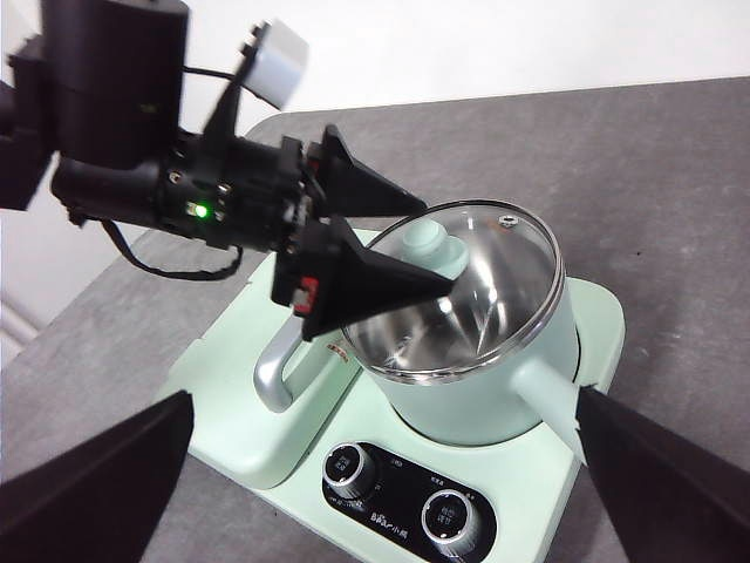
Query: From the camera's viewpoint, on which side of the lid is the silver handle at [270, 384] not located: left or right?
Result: right
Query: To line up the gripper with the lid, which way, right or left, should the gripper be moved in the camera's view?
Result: right
